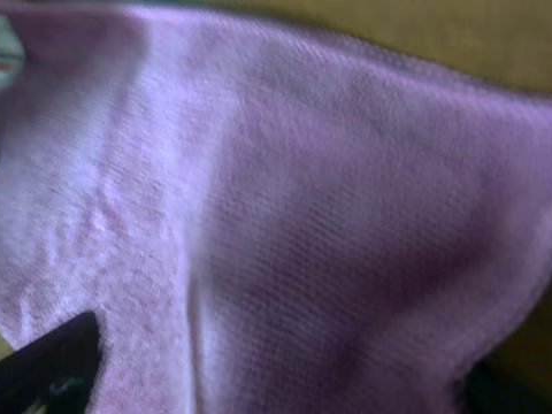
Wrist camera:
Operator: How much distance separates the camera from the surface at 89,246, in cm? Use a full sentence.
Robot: Relative to the camera, the surface at 89,246 sits at a depth of 14.6 cm.
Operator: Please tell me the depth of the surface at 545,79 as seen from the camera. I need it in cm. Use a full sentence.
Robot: From the viewpoint of this photo, the surface at 545,79 is 9.3 cm away.
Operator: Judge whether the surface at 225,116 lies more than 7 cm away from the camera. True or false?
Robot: True
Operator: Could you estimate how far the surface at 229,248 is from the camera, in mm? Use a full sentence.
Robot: From where the picture was taken, the surface at 229,248 is about 116 mm away.
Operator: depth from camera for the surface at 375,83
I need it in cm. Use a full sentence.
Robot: The surface at 375,83 has a depth from the camera of 10.7 cm.
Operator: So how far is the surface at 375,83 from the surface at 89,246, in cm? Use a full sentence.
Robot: The segment joining the surface at 375,83 and the surface at 89,246 has a length of 12.2 cm.
